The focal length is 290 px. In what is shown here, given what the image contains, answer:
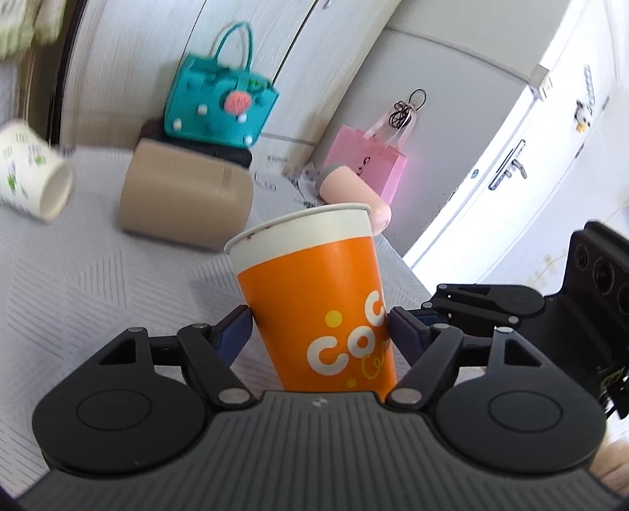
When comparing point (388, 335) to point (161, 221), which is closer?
point (388, 335)

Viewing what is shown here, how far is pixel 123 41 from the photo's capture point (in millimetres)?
533

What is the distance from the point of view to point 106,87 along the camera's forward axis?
0.597 metres

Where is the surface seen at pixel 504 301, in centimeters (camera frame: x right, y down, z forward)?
(13.2, 4.2, 17.4)

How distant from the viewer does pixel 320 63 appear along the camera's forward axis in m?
0.969

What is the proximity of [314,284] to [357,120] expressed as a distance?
1149 mm

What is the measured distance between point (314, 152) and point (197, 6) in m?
0.835

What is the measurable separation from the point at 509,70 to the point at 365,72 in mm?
630

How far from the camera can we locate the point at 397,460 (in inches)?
1.59

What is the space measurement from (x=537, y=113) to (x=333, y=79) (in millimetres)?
794

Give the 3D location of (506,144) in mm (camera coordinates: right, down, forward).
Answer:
(599, -312, 755)

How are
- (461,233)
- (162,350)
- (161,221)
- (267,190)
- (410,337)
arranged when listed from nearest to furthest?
1. (162,350)
2. (410,337)
3. (161,221)
4. (267,190)
5. (461,233)

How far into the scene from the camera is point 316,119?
1.172 m

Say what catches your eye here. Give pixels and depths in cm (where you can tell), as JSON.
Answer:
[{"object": "white printed paper cup", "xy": [31, 177]}, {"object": "grey patterned tablecloth", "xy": [98, 283], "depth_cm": 16.6}, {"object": "tan cup", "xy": [185, 208], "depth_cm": 20.2}, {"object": "teal bag", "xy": [219, 105], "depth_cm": 69.4}, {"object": "pink tumbler", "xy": [354, 193], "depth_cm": 40.3}, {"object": "orange paper cup", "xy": [318, 299], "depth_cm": 12.4}]

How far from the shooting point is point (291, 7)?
28.89 inches

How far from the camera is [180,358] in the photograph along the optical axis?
0.088 m

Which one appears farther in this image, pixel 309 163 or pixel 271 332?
pixel 309 163

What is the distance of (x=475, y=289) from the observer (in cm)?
19.9
